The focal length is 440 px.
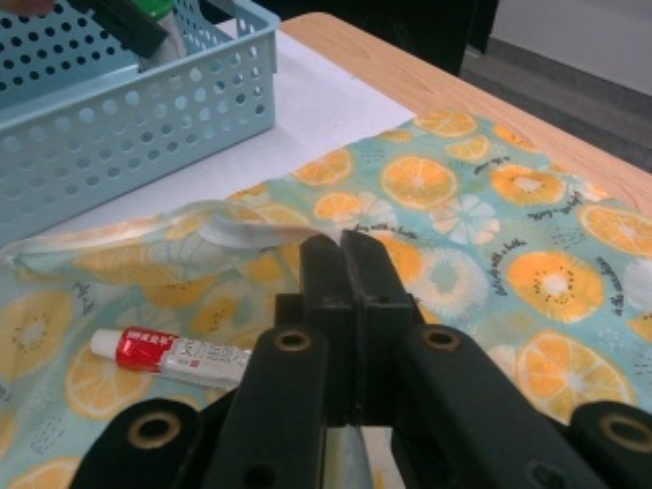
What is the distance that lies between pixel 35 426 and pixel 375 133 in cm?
29.5

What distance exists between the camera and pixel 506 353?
8.79 inches

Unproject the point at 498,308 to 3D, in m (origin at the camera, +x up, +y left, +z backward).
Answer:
(-0.034, -0.091, -0.240)

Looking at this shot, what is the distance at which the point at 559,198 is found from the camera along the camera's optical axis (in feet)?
0.938

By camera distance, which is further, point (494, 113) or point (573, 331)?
point (494, 113)

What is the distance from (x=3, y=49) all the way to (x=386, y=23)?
1223 mm

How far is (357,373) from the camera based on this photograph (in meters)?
0.083

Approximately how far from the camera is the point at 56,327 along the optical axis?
22.1 centimetres

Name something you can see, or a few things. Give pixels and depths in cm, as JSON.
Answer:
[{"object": "basket", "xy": [72, 131], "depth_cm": 25.9}, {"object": "red-and-white tube", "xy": [174, 355], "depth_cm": 20.7}]

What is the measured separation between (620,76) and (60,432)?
1.703m

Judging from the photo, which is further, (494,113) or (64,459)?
(494,113)

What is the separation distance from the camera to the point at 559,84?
5.111 ft

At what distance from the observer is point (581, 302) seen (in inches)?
9.51

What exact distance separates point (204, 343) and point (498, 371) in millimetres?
170

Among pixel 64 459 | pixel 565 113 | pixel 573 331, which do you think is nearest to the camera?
pixel 64 459

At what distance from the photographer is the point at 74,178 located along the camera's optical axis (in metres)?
0.279

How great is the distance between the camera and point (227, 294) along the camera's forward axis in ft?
0.778

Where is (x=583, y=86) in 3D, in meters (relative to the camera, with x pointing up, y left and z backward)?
(0.519, -0.844, -1.498)
